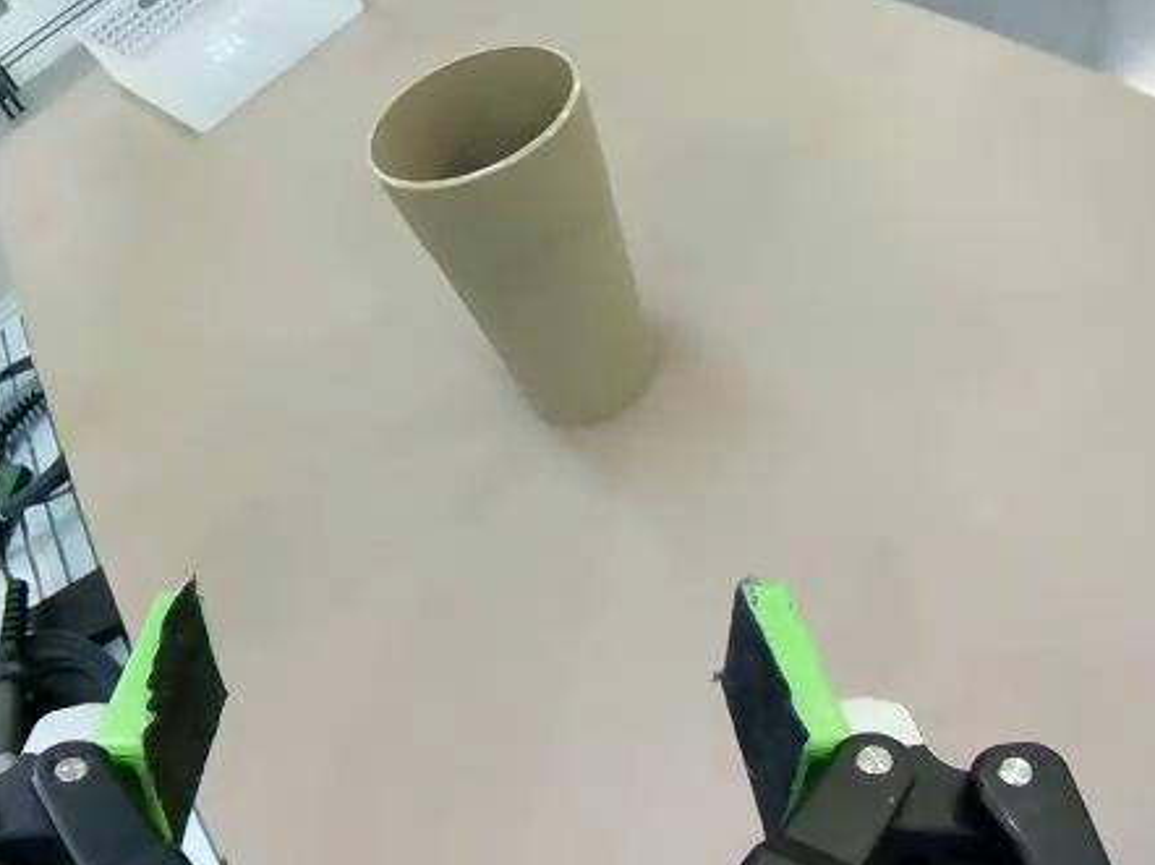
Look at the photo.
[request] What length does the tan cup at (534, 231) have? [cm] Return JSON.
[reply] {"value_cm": 16.8}
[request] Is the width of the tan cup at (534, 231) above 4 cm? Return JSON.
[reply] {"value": true}
